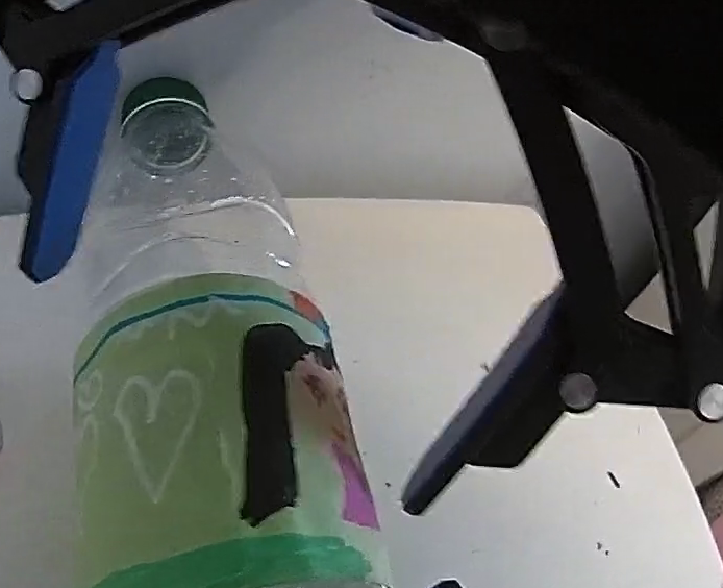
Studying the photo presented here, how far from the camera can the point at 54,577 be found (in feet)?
0.451

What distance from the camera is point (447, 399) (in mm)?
226

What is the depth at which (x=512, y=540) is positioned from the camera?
7.91 inches

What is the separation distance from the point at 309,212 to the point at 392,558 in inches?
5.76

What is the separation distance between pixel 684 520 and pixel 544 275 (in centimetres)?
12.6

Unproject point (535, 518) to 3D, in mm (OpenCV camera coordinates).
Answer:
(64, 74, 211)

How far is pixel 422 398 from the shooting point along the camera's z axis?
22.2 centimetres

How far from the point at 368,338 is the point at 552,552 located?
9.9 centimetres

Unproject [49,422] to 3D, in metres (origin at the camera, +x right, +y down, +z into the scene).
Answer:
(-0.087, 0.035, 0.163)

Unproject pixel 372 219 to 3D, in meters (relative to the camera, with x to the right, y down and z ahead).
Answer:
(0.006, -0.032, 0.280)

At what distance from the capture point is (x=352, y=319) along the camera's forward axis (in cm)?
23.3

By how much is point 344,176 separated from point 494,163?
7.7 centimetres

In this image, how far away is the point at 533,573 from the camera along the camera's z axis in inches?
7.73

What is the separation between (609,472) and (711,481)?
179mm

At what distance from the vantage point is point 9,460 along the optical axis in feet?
0.496

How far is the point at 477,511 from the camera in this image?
202 mm

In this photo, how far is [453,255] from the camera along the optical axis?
280 mm
